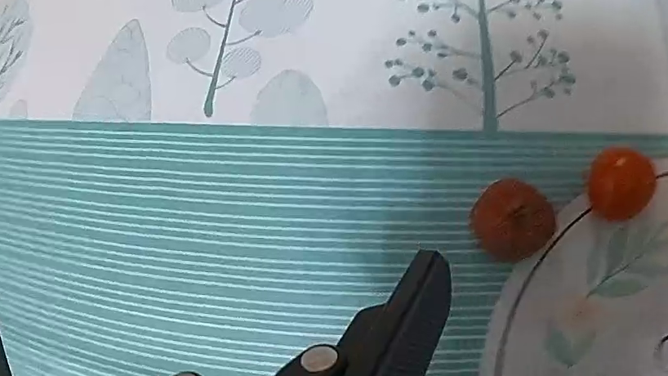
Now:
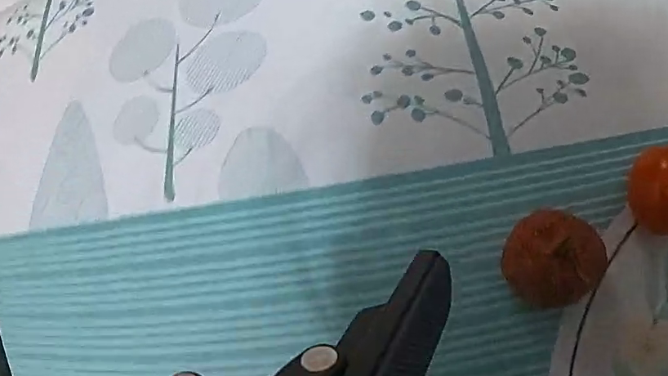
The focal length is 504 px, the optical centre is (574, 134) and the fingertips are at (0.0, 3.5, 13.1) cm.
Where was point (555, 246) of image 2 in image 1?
[512, 210]
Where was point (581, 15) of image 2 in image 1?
[581, 27]
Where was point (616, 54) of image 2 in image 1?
[604, 64]
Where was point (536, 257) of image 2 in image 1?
[498, 217]
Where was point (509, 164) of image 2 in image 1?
[494, 139]
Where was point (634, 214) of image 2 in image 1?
[589, 200]
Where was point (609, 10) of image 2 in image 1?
[607, 26]
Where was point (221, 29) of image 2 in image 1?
out of view
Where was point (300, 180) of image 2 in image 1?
[321, 119]
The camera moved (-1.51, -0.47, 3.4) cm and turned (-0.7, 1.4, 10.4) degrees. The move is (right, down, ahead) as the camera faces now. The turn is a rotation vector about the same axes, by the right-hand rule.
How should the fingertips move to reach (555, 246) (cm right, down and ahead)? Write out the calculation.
Same point in image 1: (512, 210)
Lens distortion: small
Without the rotation = (512, 210) rotated by (0.7, -1.4, -10.4) degrees = (514, 215)
Shift in x = 514 - 555 = -41 px
Pixels from centre = 514 - 574 = -60 px
Depth = (focal length * move right - pixels from centre * move ahead) / shift = (504 * (-1.51) - (-60) * 3.4) / (-41) = (-761.04 - (-204)) / (-41) = -557.04 / (-41) = 13.6 cm
Right of the camera = (x - centre x) * depth / focal length = (555 - 574) * 13.6 / 504 = -0.5 cm
Down from the camera = (y - centre y) * depth / focal length = (246 - 134) * 13.6 / 504 = 3.0 cm
Offset = (right, down, depth) - fingertips = (-0.5, 3.0, 13.6) - (0.0, 3.5, 13.1) = (-0.5, -0.5, 0.5) cm
Would the fingertips close on that exact spot? maybe
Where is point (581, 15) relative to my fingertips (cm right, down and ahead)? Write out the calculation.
Same point in image 1: (581, 27)
Lens distortion: small
Without the rotation = (581, 27) rotated by (0.7, -1.4, -10.4) degrees = (549, 22)
Shift in x = 549 - 581 = -32 px
Pixels from centre = 549 - 574 = -25 px
Depth = (focal length * move right - pixels from centre * move ahead) / shift = (504 * (-1.51) - (-25) * 3.4) / (-32) = (-761.04 - (-85)) / (-32) = -676.04 / (-32) = 21.1 cm
Right of the camera = (x - centre x) * depth / focal length = (581 - 574) * 21.1 / 504 = 0.3 cm
Down from the camera = (y - centre y) * depth / focal length = (15 - 134) * 21.1 / 504 = -5.0 cm
Offset = (right, down, depth) - fingertips = (0.3, -5.0, 21.1) - (0.0, 3.5, 13.1) = (0.3, -8.5, 8.0) cm
Would the fingertips close on that exact spot? no
